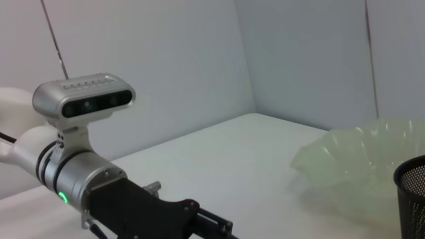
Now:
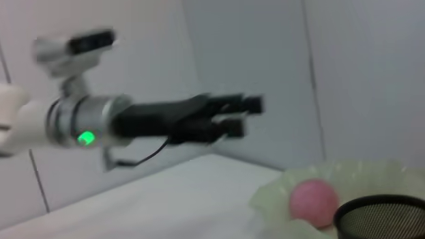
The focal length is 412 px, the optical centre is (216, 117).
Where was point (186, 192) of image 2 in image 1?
[224, 153]
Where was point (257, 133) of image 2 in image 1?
[297, 93]
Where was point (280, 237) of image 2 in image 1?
[324, 198]
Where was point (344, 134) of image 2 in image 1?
[394, 91]
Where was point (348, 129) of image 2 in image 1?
[399, 85]
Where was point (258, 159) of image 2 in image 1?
[297, 120]
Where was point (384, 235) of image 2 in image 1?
out of view
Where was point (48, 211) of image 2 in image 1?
hidden
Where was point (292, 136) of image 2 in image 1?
[336, 94]
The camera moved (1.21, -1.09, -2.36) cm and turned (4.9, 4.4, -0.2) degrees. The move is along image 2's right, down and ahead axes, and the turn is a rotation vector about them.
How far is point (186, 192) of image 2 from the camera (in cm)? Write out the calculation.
Match in image 1: (224, 153)
Lens distortion: small
Corrected for the turn = (224, 153) rotated by (-4.9, -4.4, 0.2) degrees = (192, 189)
Parallax in x = 192 - 186 = 6 px, too small to triangulate
Depth ≈ 77.9 cm
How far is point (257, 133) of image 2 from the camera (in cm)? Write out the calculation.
Match in image 1: (297, 93)
Lens distortion: small
Corrected for the turn = (297, 93) rotated by (-4.9, -4.4, 0.2) degrees = (264, 129)
Parallax in x = 264 - 257 = 7 px, too small to triangulate
Depth ≈ 83.3 cm
